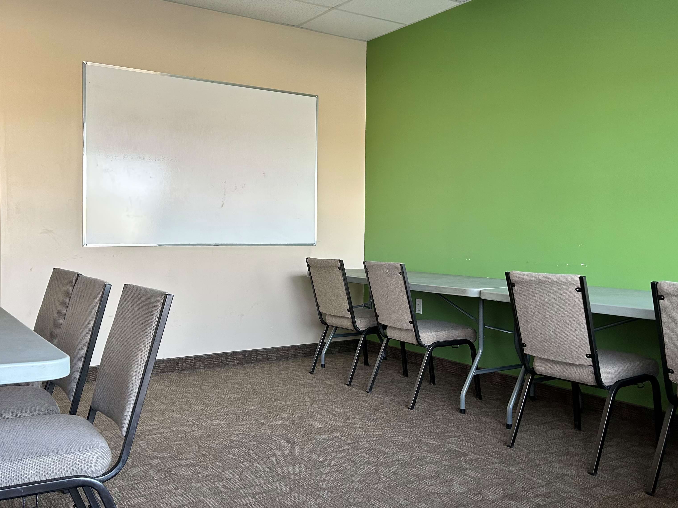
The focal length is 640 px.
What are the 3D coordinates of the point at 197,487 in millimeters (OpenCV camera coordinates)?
(-552, 914, 2496)

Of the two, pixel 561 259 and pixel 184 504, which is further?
pixel 561 259

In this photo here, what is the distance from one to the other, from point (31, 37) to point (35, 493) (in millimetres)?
3392

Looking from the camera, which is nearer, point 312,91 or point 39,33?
point 39,33

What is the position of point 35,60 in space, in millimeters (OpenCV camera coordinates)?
(-1909, -1218, 4007)

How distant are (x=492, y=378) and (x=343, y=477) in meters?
1.90

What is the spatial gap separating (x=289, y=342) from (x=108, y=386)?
3.39m

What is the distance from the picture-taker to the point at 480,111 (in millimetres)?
4387

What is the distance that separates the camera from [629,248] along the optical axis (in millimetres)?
3476

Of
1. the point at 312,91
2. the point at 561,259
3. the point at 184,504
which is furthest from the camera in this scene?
the point at 312,91

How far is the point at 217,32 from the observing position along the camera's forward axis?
15.4ft

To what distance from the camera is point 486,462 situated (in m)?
2.80

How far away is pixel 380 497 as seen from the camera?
243 centimetres

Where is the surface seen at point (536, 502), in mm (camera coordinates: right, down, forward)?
(737, 926, 2384)

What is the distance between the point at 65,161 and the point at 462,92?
2.74 metres

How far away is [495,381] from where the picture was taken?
4196 millimetres

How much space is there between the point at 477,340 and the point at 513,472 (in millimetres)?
1504

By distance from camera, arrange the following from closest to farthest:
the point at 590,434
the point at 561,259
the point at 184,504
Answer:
1. the point at 184,504
2. the point at 590,434
3. the point at 561,259

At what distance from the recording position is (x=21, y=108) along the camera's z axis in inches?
156

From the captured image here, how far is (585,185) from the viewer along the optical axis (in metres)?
3.70

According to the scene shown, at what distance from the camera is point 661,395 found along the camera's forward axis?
11.1ft

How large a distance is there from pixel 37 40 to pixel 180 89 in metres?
0.95

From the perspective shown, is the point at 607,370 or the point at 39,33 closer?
the point at 607,370
